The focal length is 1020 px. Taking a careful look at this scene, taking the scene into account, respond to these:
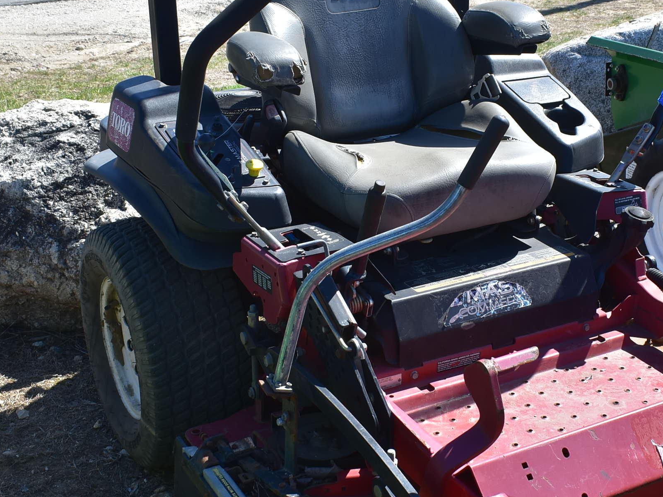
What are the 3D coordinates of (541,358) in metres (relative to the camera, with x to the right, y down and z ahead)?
(0.64, 0.34, 3.06)

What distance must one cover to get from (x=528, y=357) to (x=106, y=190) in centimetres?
215

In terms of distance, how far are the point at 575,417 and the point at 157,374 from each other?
1268 millimetres

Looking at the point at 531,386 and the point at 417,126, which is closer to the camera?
the point at 531,386

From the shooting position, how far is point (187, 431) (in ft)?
10.1

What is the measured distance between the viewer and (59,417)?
12.5ft

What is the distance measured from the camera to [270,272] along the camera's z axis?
8.94 feet

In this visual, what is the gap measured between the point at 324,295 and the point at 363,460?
490 millimetres

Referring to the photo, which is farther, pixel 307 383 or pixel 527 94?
pixel 527 94

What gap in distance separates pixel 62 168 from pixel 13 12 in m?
7.25

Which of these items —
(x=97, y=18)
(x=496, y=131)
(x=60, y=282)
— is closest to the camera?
(x=496, y=131)

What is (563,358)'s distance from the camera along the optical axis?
10.2ft

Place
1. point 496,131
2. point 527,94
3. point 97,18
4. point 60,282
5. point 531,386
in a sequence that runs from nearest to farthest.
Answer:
point 496,131 → point 531,386 → point 527,94 → point 60,282 → point 97,18

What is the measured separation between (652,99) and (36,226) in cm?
284

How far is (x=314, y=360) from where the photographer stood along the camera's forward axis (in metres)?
2.82

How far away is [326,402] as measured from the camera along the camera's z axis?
8.39 feet

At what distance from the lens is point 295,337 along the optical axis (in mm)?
2472

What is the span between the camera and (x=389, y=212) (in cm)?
294

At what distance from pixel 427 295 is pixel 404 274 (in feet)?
0.57

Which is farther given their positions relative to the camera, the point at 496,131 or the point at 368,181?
the point at 368,181

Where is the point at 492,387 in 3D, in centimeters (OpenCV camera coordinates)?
(36, 31, 225)

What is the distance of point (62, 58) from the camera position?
912 cm

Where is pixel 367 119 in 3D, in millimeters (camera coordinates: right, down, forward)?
(129, -450, 3600)
